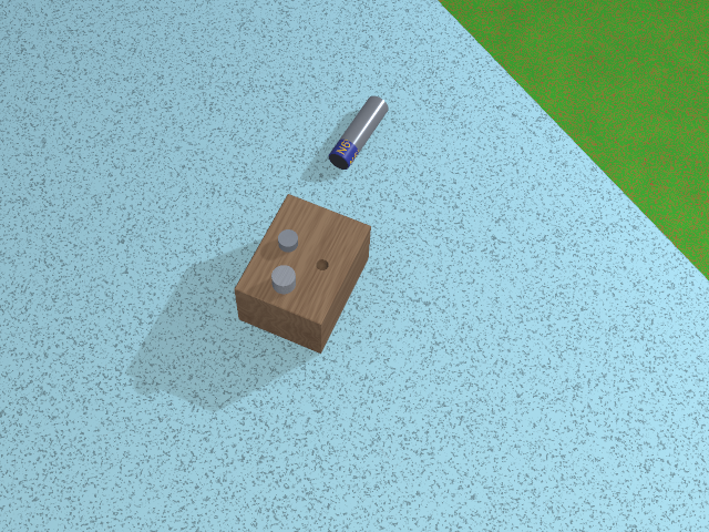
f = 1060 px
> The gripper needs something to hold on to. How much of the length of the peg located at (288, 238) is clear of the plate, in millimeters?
6
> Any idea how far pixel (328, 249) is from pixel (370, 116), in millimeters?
111
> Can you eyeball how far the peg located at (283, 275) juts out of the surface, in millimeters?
9
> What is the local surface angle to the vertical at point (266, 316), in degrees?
0
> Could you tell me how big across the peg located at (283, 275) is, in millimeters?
12
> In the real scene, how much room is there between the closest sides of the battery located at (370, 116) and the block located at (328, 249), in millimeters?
49
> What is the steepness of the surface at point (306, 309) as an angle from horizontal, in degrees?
1
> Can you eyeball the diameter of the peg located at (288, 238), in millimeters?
11
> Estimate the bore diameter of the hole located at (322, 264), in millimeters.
7
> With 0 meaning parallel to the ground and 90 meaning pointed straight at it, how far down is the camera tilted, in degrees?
61
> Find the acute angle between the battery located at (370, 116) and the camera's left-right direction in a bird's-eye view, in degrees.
61
